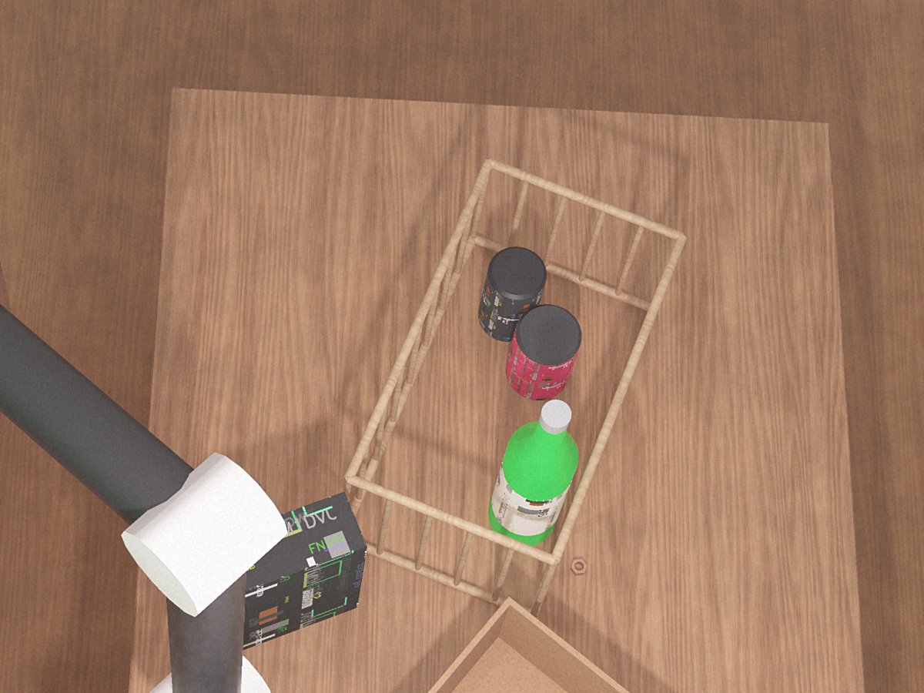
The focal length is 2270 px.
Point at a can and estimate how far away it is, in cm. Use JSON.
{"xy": [543, 352], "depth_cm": 249.0}
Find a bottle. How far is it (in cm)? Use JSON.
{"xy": [534, 477], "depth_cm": 233.2}
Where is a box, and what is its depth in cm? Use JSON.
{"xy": [306, 572], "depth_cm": 227.4}
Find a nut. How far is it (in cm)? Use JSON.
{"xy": [577, 571], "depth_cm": 249.8}
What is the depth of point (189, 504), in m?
1.71
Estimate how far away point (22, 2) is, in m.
3.53
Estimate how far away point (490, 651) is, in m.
2.46
